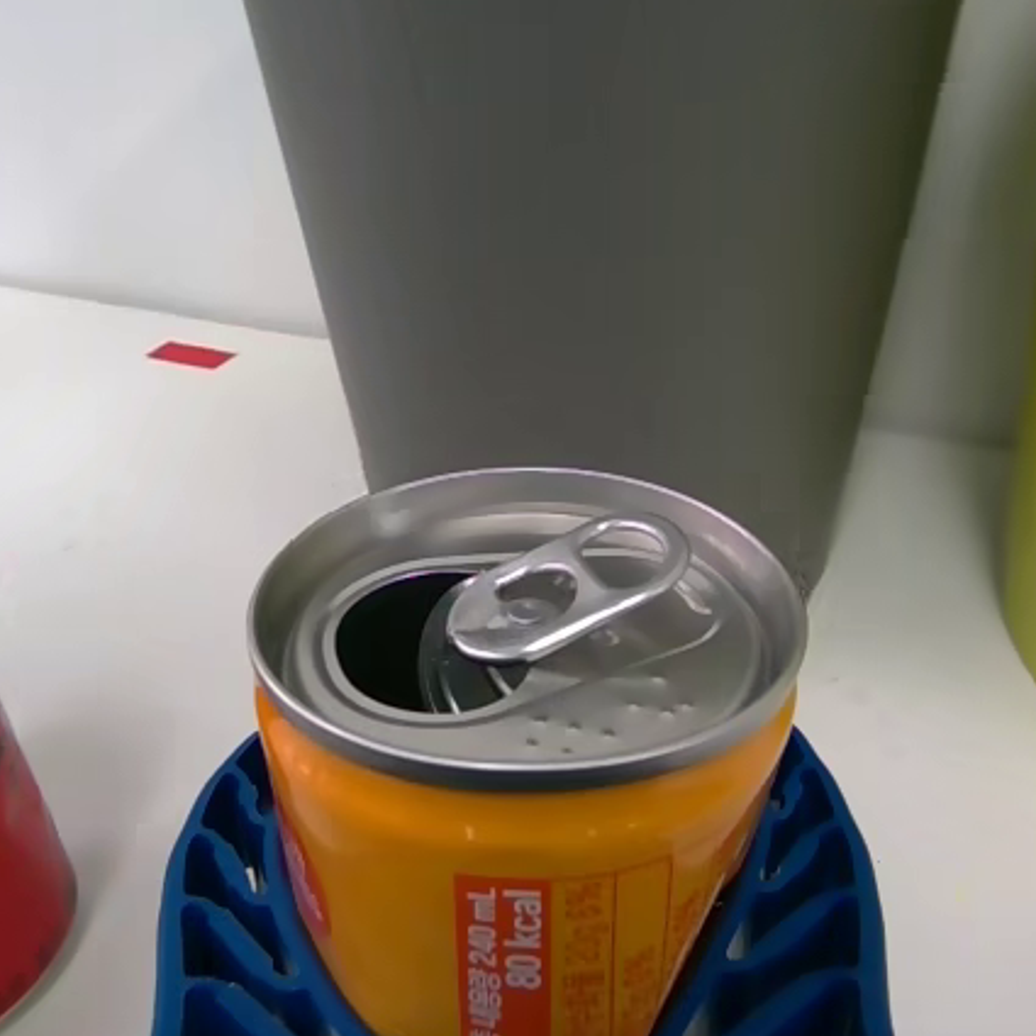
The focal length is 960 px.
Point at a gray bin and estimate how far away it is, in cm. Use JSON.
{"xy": [635, 106], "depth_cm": 18.9}
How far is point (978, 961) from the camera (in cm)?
20.2
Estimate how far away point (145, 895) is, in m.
0.224
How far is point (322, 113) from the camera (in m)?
0.215
